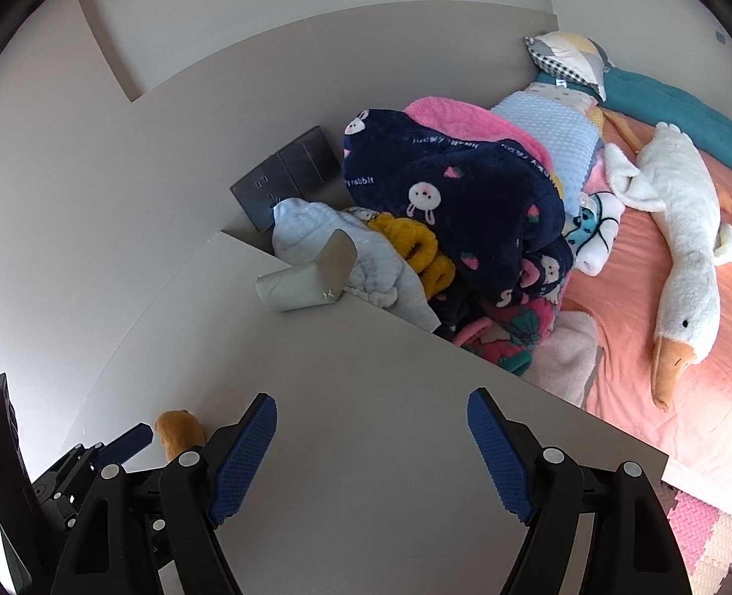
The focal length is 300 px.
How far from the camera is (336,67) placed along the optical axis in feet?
1.256

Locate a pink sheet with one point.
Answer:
(633,341)

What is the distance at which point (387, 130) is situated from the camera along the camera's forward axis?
0.358 metres

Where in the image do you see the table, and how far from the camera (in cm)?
(372, 389), 17.2 cm

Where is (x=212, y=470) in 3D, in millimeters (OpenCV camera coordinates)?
(-44, 47, 67)

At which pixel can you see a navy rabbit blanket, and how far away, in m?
[470, 196], 0.295 m

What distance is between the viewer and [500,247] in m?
0.285

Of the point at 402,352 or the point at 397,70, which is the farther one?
the point at 397,70

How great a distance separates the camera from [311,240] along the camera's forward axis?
1.278 feet

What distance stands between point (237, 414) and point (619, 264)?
65.2 centimetres

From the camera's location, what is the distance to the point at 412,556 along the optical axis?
0.107 m

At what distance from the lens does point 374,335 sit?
0.195m

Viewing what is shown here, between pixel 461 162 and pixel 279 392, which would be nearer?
pixel 279 392

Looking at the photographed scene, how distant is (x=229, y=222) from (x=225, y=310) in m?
0.174

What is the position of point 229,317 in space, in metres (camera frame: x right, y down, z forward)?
(-0.123, 0.017, 0.253)

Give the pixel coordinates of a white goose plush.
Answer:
[683, 251]

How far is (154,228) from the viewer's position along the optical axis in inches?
11.84

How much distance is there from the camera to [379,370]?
17.8 cm

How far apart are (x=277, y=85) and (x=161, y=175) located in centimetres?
19.8

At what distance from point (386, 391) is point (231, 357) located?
0.131m

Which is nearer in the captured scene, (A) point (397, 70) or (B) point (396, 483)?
(B) point (396, 483)
